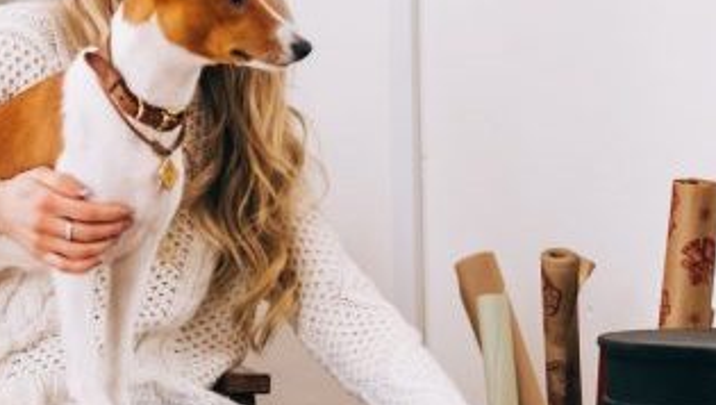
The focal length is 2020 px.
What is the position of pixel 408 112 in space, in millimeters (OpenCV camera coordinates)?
(77, -138, 3114)

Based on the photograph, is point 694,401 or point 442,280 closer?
point 694,401

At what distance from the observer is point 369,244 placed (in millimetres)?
3205

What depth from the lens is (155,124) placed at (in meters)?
1.82

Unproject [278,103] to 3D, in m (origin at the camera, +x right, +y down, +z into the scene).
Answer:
(-0.09, -0.11, 2.18)

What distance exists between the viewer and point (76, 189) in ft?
6.00

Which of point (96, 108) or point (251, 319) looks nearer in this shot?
point (96, 108)

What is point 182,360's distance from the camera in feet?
7.27

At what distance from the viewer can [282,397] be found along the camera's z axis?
3.36 metres

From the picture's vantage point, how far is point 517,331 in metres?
2.74

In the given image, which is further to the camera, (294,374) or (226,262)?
(294,374)

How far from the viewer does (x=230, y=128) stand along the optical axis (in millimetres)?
2173

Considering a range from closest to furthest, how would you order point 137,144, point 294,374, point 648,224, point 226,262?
point 137,144
point 226,262
point 648,224
point 294,374

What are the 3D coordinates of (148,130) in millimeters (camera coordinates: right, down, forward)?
(-190, -65, 1822)

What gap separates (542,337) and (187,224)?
94 cm

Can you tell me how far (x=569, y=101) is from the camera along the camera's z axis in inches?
114

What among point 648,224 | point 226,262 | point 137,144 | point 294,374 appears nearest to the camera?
point 137,144

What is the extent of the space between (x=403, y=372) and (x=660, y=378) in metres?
0.27

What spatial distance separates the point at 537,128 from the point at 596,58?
156 mm

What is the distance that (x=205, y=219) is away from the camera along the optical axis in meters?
2.15

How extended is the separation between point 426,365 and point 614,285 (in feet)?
2.20

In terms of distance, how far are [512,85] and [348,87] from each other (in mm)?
335

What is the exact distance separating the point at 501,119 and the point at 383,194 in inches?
10.7
